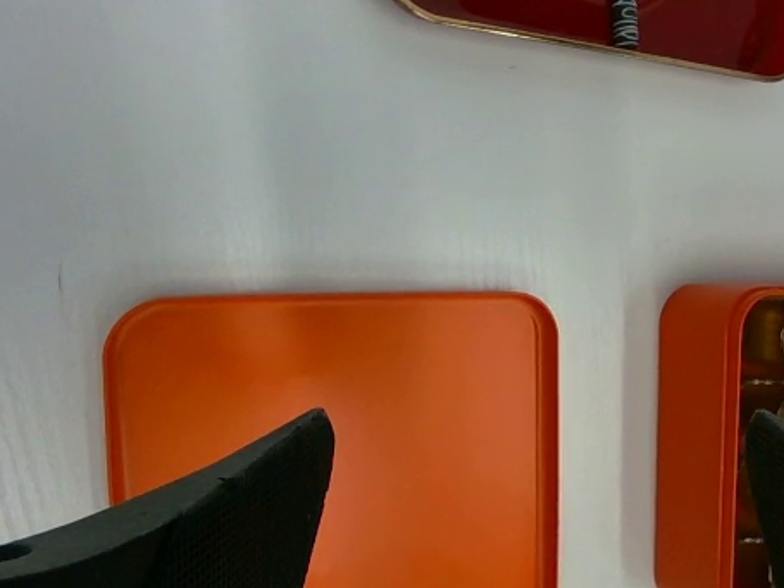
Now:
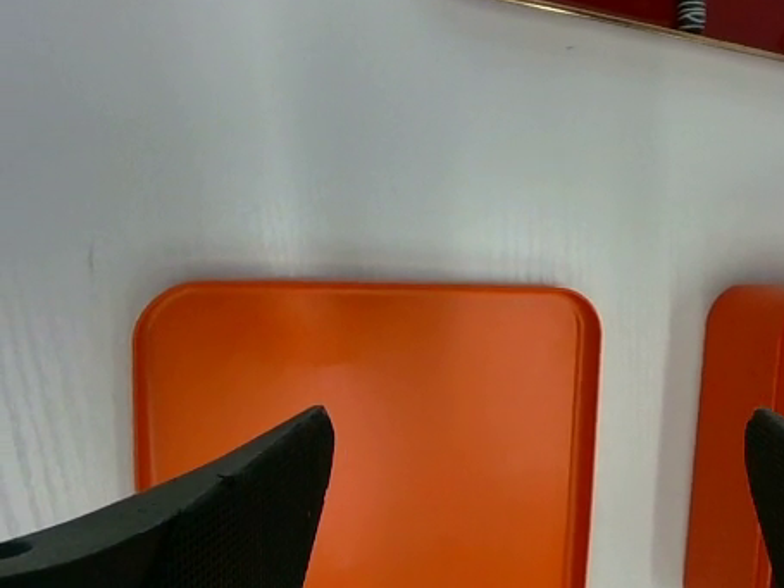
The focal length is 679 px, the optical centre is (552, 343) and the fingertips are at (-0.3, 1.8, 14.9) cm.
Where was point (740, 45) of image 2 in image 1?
[674, 59]
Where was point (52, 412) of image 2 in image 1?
[26, 430]
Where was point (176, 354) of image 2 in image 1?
[146, 369]
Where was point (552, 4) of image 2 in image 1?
[495, 27]
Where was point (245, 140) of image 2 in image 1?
[206, 163]
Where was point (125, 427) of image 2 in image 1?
[98, 442]
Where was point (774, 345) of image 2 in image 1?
[724, 339]
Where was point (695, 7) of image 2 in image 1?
[628, 26]
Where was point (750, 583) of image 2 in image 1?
[716, 568]
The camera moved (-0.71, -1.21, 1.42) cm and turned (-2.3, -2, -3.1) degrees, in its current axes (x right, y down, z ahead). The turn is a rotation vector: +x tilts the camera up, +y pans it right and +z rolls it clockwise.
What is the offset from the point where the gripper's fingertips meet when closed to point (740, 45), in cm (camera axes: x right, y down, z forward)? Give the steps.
In image 1: (674, 59)
Lens distortion: small
Corrected for the turn = (674, 59) rotated by (2.3, 2, 3.1) degrees = (717, 32)
Shift in x = 717 - 740 = -23 px
Pixels from centre = 717 - 552 = 165 px
Depth = (focal length * move right - pixels from centre * move ahead) / shift = (679 * (-0.71) - 165 * 1.42) / (-23) = (-482.09 - 234.3) / (-23) = -716.39 / (-23) = 31.1 cm
Right of the camera ~ 8.7 cm
Down from the camera ~ -13.8 cm
From the fingertips = (right, down, depth) - fingertips = (8.7, -13.8, 31.1) - (-0.3, 1.8, 14.9) = (9.0, -15.6, 16.2) cm
Between the fingers? no
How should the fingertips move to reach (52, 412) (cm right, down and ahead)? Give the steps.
In image 1: (26, 430)
Lens distortion: small
Corrected for the turn = (26, 430) rotated by (2.3, 2, 3.1) degrees = (62, 373)
Shift in y = 373 - 412 = -39 px
Pixels from centre = 373 - 343 = 30 px
Depth = (focal length * move down - pixels from centre * move ahead) / shift = (679 * (-1.21) - 30 * 1.42) / (-39) = (-821.59 - 42.6) / (-39) = -864.19 / (-39) = 22.2 cm
Right of the camera ~ -16.6 cm
Down from the camera ~ 2.3 cm
From the fingertips = (right, down, depth) - fingertips = (-16.6, 2.3, 22.2) - (-0.3, 1.8, 14.9) = (-16.3, 0.5, 7.3) cm
Between the fingers? no
